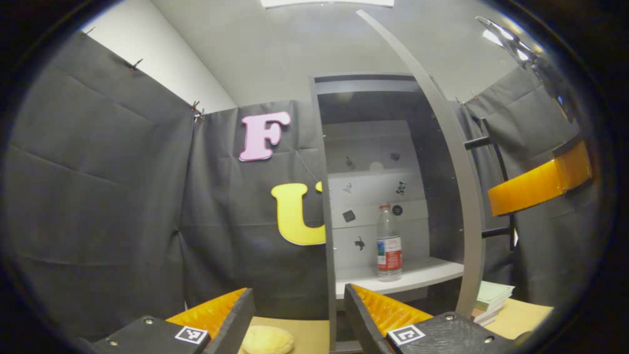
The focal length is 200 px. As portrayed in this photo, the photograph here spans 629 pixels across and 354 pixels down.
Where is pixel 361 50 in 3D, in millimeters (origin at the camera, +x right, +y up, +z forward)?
(584, 1700, 1885)

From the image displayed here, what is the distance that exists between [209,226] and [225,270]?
0.870 feet

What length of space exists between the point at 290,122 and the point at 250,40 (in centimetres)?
159.1

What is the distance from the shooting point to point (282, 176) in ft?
3.170

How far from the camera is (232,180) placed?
96.9 centimetres

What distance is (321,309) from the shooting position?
71.7 centimetres

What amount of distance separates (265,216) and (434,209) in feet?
2.356

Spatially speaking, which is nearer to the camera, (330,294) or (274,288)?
(330,294)

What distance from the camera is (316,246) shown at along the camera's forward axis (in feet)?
2.691

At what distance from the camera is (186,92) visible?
150.4cm

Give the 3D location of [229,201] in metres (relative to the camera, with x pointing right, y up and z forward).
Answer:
(-0.425, -0.134, 0.925)

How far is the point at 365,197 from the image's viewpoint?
71.8cm

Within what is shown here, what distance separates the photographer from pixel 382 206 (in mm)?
506

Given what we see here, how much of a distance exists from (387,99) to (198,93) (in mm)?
2017

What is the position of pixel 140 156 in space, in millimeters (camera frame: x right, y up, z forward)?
(-839, 132, 699)

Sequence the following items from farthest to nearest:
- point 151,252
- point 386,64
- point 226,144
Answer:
point 386,64 > point 226,144 > point 151,252

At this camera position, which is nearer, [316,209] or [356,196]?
[356,196]

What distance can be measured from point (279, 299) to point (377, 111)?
1.006 metres

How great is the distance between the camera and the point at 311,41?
176.6 cm

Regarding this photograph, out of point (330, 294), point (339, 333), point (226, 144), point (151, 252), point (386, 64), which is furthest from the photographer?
point (386, 64)

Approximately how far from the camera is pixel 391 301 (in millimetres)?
102

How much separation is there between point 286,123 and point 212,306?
3.646 ft

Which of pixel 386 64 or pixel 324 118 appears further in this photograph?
pixel 386 64
